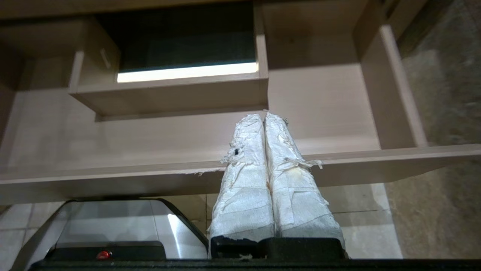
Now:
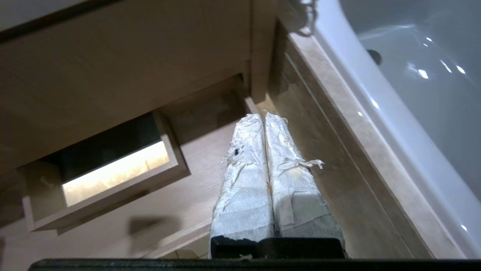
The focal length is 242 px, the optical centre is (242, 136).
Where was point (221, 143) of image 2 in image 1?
[318, 86]
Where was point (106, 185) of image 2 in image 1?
hidden
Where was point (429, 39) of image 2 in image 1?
out of view
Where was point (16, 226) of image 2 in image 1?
[60, 95]
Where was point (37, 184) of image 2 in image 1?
[96, 52]
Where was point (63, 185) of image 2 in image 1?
[118, 74]
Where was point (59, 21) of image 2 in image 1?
out of view
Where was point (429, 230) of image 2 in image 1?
out of view
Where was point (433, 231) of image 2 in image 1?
out of view
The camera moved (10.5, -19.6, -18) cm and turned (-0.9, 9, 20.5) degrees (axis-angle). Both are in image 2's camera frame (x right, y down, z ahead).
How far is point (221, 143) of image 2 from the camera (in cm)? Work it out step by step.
Match in image 1: (318, 86)
Lens distortion: small
Corrected for the turn = (318, 86) rotated by (0.9, -9, -20.5) degrees = (257, 67)
Shift in y = 67 − 143 = -76 px
Pixels from centre = 67 − 136 = -69 px
Depth = (focal length × move down − pixels from centre × move ahead) / shift = (242 × (-19.6) − (-69) × (-18)) / (-76) = (-4743.2 − 1242) / (-76) = -5985.2 / (-76) = 78.8 cm
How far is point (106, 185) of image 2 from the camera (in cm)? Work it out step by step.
Match in image 1: hidden, so can't triangulate
Estimated depth ≈ 78.4 cm
